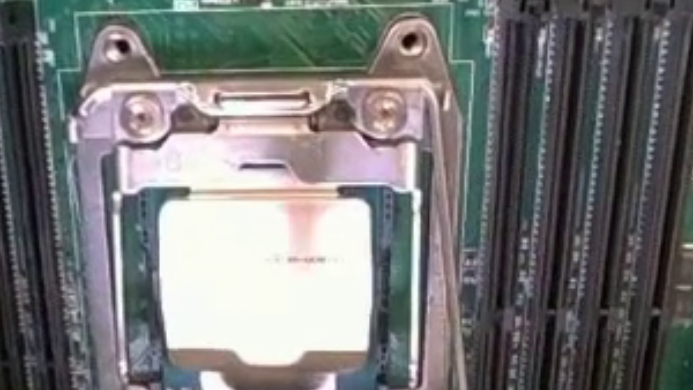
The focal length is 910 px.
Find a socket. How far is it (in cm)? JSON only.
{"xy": [262, 111], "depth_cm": 17.4}
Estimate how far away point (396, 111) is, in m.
0.17
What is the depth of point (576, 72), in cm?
16.6
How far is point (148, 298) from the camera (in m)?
0.19
